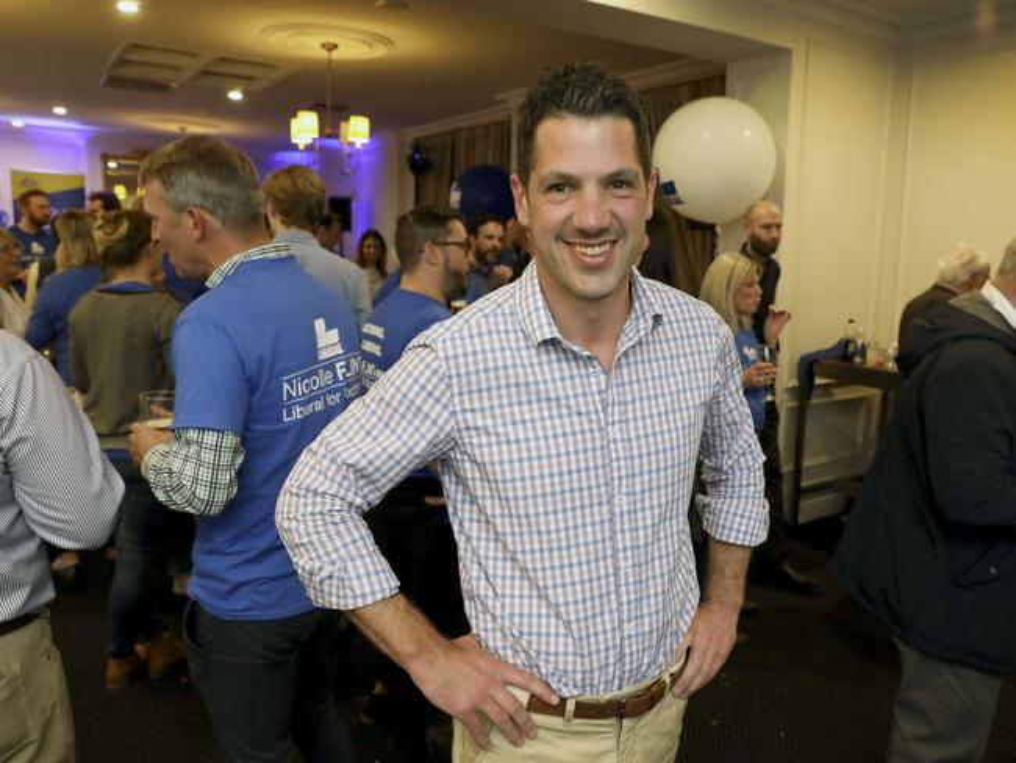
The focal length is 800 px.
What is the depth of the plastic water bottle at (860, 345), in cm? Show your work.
Opposite edges: (860, 326), (859, 364)
Physical size ≈ 20.0 cm
Size in the image = √((860 − 859)² + (364 − 326)²) = 38 px
Distance from the camera = focal length × physical size ÷ size in the image = 800 × 20.0 ÷ 38 = 421.1 cm
